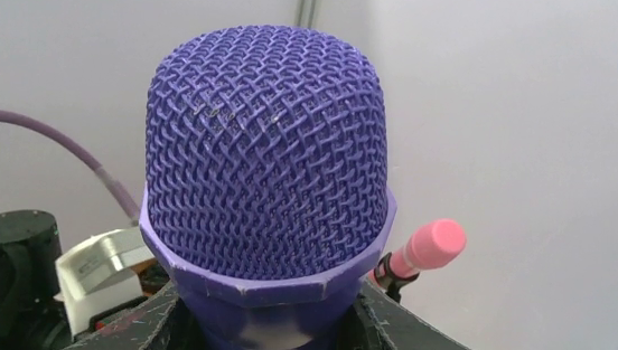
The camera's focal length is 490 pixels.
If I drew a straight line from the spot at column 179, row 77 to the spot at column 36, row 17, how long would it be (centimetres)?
67.5 centimeters

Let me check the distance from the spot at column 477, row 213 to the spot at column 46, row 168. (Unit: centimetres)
64.6 centimeters

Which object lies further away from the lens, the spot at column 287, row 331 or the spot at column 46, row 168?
the spot at column 46, row 168

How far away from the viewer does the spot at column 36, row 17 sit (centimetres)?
63.2 centimeters

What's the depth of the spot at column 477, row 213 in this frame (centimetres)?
72.9 centimeters

